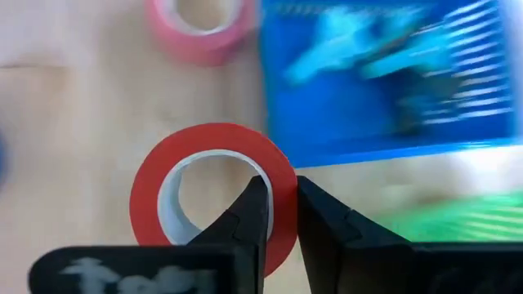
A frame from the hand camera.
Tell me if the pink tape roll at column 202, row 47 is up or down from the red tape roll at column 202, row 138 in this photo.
up
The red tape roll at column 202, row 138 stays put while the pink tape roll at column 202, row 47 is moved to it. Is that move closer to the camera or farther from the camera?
closer
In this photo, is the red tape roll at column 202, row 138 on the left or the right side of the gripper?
left
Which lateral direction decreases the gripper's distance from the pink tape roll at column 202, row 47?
left
